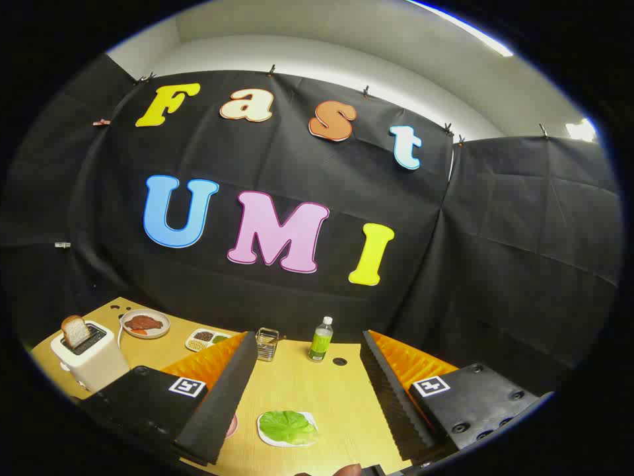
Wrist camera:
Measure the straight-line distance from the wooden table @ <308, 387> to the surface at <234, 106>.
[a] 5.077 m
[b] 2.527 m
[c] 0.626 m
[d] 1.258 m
[d]
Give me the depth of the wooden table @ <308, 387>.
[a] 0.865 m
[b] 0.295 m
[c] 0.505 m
[c]
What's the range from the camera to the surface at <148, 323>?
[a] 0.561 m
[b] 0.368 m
[a]
